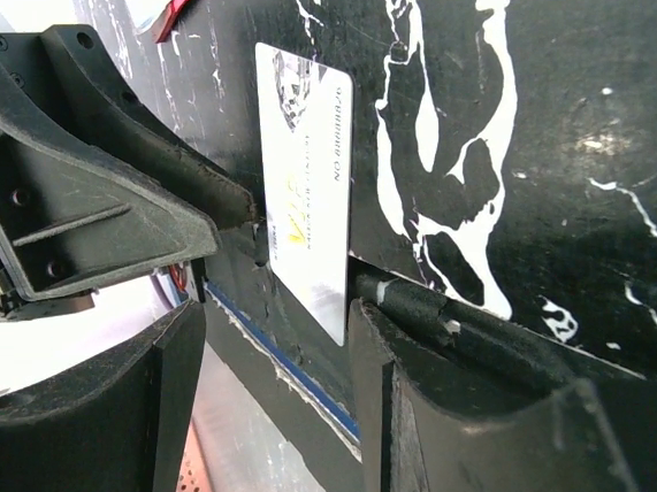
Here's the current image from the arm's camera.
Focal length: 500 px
**Question:** Quick one: depth of the point at (112, 83)?
**Answer:** about 20.4 centimetres

**Question:** I'd like to know the distance between the point at (277, 291) and the point at (215, 179).
**Answer:** about 5.2 centimetres

**Question:** farther from camera: the point at (277, 291) than the point at (588, 117)?
**Answer:** yep

**Question:** Determine the distance from the point at (32, 270) to the point at (379, 335).
**Answer:** about 14.4 centimetres

